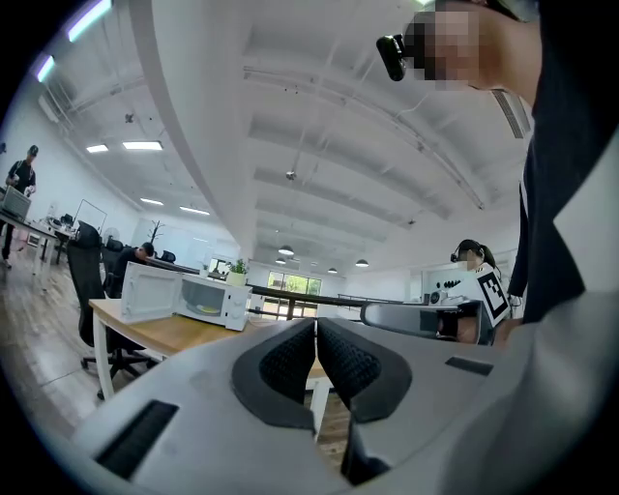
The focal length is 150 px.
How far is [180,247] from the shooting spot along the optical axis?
3984 mm

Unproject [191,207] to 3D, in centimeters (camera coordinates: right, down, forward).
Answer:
(-401.9, -135.5, 395.8)

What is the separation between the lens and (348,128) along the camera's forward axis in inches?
80.45

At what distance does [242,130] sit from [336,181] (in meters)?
2.33

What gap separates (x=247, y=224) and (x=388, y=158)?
4285 millimetres

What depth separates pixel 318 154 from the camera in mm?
2551

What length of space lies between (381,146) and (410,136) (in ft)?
1.98

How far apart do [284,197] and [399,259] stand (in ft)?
15.74

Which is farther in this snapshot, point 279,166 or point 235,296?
point 279,166

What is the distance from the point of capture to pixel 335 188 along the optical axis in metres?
3.67

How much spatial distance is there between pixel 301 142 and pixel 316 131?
2.185 feet

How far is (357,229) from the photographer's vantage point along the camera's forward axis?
520.4 cm

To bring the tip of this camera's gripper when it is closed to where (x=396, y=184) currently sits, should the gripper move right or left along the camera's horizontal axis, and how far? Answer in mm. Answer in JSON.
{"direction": "right", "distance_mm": 1956}

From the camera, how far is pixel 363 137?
2166 mm

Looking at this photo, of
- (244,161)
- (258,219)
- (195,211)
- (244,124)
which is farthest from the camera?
(258,219)

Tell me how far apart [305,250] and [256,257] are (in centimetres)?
202.9

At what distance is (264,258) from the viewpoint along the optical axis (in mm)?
5860

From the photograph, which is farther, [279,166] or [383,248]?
[383,248]

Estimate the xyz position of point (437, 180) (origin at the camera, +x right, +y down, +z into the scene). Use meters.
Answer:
(2.861, -1.554, 2.568)

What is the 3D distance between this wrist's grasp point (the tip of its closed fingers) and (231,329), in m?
0.84

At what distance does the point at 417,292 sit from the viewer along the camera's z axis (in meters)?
5.11

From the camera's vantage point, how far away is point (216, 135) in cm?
138.1

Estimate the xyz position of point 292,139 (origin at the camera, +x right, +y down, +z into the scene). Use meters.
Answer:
(-0.371, -2.044, 2.378)

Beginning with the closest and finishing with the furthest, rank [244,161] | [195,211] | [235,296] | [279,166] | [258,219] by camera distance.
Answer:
1. [235,296]
2. [244,161]
3. [279,166]
4. [195,211]
5. [258,219]

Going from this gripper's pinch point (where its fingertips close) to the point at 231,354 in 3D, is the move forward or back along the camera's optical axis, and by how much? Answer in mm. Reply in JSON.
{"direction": "back", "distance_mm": 53}

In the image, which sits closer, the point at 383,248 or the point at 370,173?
the point at 370,173

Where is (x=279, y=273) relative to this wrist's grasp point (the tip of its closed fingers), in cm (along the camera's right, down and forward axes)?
(-133.6, 94.8, 561.2)
